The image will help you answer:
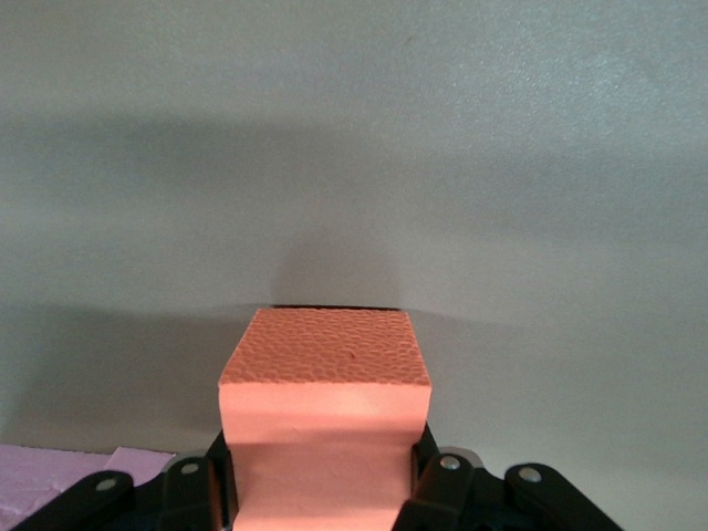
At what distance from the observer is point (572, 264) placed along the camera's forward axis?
0.563 ft

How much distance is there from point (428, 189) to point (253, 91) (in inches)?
2.86

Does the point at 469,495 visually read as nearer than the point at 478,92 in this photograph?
Yes

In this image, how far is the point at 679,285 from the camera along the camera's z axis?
0.174m

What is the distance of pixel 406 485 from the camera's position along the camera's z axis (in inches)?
5.19

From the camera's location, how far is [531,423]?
197 mm

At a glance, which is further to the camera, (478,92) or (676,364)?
(676,364)

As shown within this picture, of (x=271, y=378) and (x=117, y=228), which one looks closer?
(x=271, y=378)

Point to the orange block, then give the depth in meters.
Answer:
(324, 409), 0.123 meters

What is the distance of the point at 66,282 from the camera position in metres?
0.176

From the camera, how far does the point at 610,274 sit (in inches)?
6.80

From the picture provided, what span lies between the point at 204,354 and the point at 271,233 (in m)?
0.064

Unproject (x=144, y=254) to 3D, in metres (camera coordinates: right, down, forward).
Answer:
(-0.086, -0.005, 0.172)

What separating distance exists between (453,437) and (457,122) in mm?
141

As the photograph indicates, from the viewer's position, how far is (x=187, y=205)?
0.165 metres

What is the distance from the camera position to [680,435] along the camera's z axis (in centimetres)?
19.9

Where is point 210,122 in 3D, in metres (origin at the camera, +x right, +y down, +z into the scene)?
(-0.053, -0.053, 0.155)
